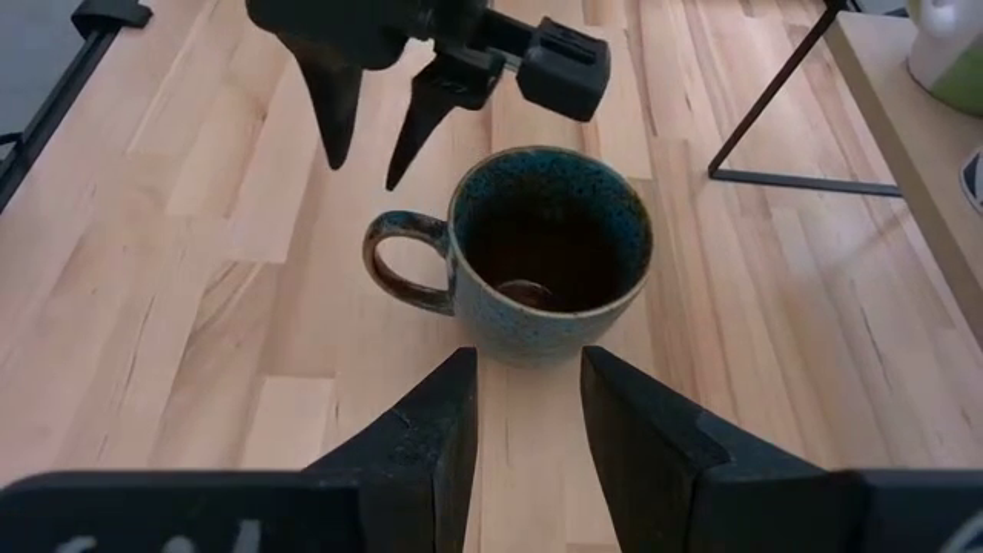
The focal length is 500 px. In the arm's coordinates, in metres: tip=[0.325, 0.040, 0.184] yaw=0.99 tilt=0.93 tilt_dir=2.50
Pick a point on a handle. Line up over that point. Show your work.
Handle: at (397, 223)
Spot straight below the gripper: (475, 503)
Offset right in the image: about -0.047 m
Offset up in the image: about 0.110 m
Image right, in the arm's axes = (cos(yaw), sin(yaw)) = (cos(0.99), sin(0.99)) = (0.549, 0.836)
Image up, in the arm's axes = (-sin(yaw), cos(yaw)) = (-0.836, 0.549)
Move = offset right * image right + offset up * image up = -0.047 * (0.549, 0.836) + 0.110 * (-0.836, 0.549) = (-0.118, 0.021) m
Goal = tip + move = (0.325, 0.040) + (-0.118, 0.021) = (0.207, 0.061) m
Distance to move = sqrt((-0.118)^2 + 0.021^2) = 0.120 m
Lined up already (within 0.02 m)? 0.120 >= 0.02, so no
